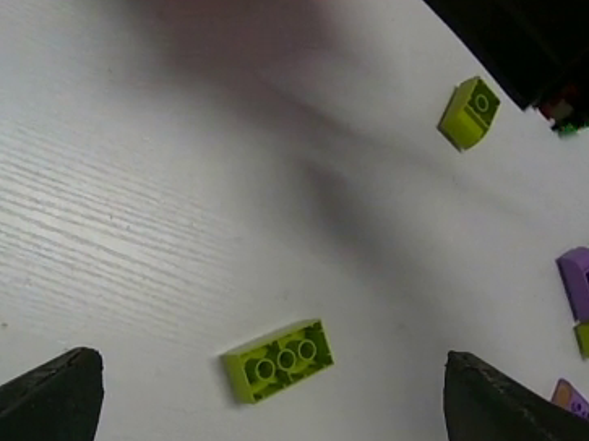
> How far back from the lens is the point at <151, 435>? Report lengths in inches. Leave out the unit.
13.9
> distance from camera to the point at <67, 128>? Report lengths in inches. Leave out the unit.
14.1
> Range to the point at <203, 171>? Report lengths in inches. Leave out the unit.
15.7
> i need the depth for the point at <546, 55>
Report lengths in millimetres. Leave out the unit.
296
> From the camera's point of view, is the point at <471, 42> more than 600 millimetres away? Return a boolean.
False
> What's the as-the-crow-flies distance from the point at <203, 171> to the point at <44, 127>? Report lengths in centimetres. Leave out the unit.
9.5
